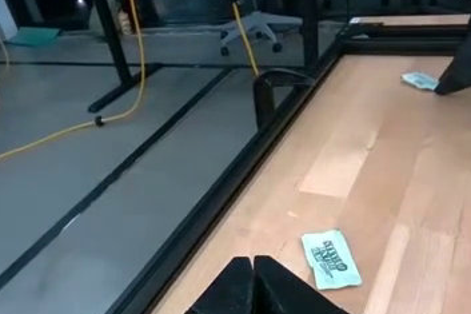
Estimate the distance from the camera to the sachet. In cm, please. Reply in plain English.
About 34.3 centimetres from the camera.
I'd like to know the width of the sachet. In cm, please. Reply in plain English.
It measures about 3.4 centimetres.
